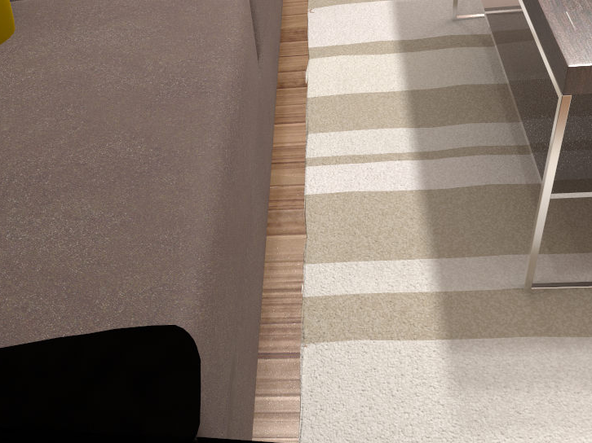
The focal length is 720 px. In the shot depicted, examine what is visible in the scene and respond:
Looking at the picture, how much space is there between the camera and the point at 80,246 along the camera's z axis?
95 cm

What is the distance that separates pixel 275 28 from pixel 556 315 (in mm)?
1099

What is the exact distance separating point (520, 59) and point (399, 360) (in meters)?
0.75

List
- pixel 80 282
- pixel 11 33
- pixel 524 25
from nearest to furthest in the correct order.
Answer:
pixel 80 282
pixel 11 33
pixel 524 25

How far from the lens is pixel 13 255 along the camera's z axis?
94 centimetres

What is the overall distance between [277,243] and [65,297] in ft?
2.76

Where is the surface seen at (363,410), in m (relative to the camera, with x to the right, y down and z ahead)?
(0.12, 0.35, 1.38)

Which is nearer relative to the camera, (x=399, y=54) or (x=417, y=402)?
(x=417, y=402)

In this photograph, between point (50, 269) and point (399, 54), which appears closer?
point (50, 269)

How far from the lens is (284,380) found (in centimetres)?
144

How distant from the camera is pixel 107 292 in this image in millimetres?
900

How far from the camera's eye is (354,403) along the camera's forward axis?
1.39m

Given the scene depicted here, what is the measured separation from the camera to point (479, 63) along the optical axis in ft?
6.98

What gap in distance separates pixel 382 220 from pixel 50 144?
0.87 meters

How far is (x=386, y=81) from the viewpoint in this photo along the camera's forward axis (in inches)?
82.9

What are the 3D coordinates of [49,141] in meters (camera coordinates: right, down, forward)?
(-0.38, -0.12, 1.09)

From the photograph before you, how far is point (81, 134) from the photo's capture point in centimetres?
110

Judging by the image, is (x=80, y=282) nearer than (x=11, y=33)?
Yes

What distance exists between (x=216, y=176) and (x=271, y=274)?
604 mm

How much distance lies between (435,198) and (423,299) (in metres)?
0.31

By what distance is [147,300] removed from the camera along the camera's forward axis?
0.89m

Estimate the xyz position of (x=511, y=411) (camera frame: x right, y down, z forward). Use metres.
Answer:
(0.39, 0.34, 1.35)

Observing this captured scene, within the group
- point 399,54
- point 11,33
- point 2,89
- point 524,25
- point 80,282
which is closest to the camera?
point 80,282
